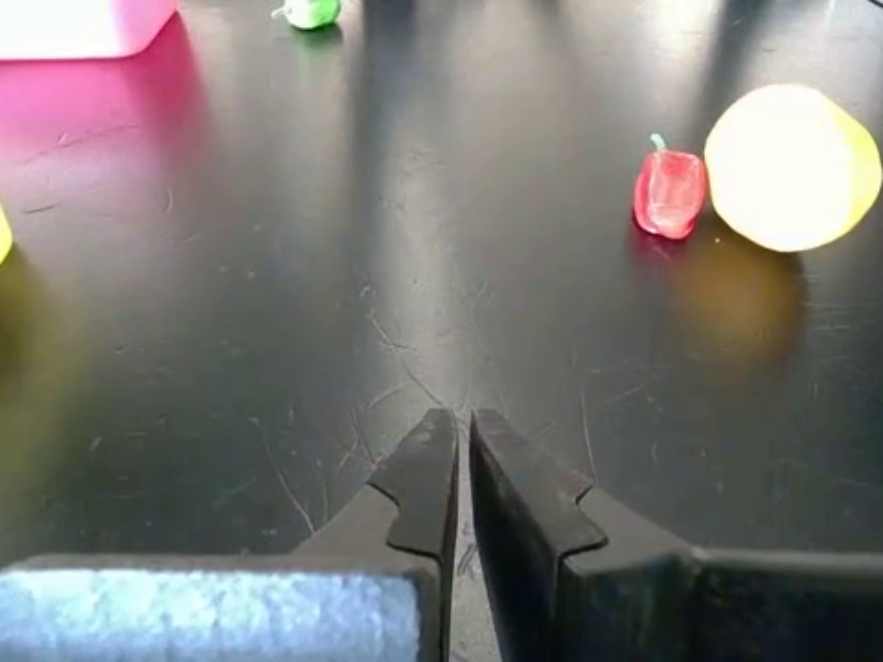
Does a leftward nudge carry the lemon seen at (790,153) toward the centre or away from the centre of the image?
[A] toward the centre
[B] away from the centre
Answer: [A] toward the centre
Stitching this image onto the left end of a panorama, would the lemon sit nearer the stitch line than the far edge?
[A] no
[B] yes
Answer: [B] yes
